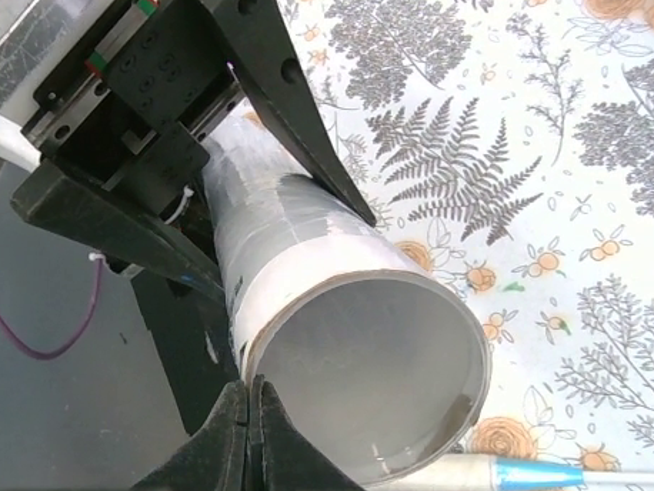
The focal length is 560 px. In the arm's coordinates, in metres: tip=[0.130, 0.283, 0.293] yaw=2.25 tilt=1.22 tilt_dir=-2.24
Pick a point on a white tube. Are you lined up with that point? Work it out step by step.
White tube: pixel (374, 357)
Spot straight below the gripper: (304, 407)
Gap right in the picture: about 0.021 m
Gap up in the picture: about 0.015 m
Picture right, in the arm's axes = (cos(yaw), sin(yaw)) = (cos(2.25), sin(2.25)) = (-0.628, 0.778)
Picture up, in the arm's axes = (-sin(yaw), cos(yaw)) = (-0.778, -0.628)
Move = gap right * picture right + gap up * picture up = 0.021 * (-0.628, 0.778) + 0.015 * (-0.778, -0.628) = (-0.025, 0.007) m
New position = tip + move = (0.130, 0.283) + (-0.025, 0.007) = (0.105, 0.290) m
Distance to move = sqrt((-0.025)^2 + 0.007^2) = 0.026 m
Lined up (within 0.02 m)? 0.026 >= 0.02, so no
